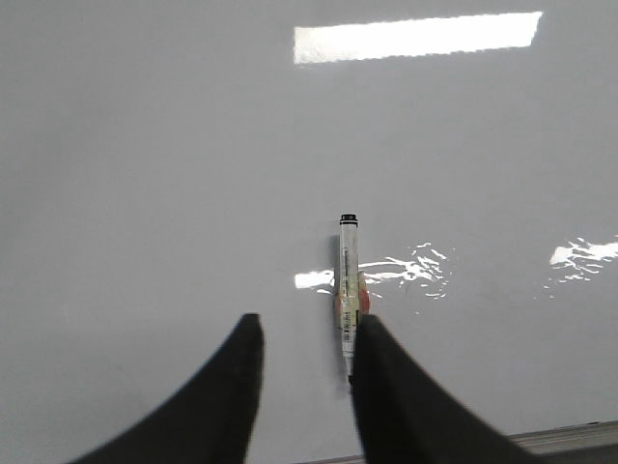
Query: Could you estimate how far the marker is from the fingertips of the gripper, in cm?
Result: 28.3 centimetres
